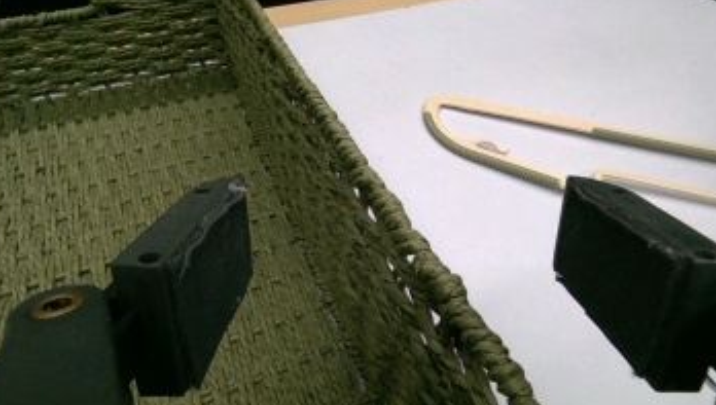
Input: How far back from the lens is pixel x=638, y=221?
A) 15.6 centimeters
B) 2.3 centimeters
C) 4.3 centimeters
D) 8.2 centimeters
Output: D)
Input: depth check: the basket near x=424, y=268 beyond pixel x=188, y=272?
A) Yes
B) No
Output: A)
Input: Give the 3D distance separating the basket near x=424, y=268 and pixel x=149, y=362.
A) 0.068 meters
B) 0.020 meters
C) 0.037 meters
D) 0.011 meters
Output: A)
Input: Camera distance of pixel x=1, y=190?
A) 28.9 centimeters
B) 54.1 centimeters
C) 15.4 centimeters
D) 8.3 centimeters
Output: A)
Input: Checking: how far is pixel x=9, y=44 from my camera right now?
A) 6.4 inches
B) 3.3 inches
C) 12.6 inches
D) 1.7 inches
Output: C)
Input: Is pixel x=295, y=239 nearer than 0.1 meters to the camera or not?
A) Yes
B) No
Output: B)
